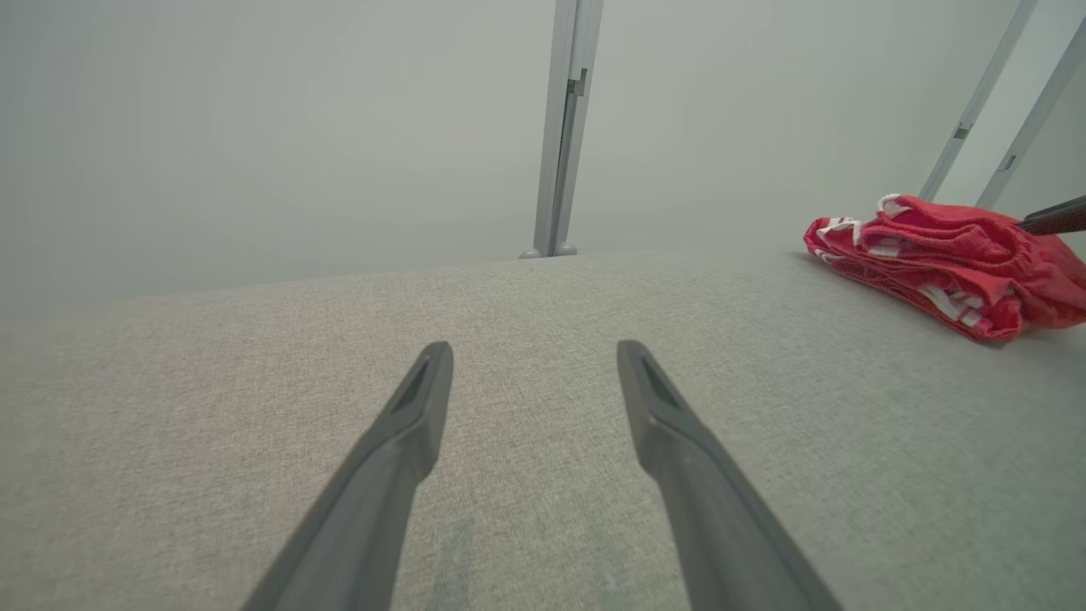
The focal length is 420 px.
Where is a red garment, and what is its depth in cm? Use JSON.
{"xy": [993, 277], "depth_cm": 26.9}
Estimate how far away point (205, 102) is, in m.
0.417
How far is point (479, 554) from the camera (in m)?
0.136
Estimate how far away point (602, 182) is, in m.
0.669
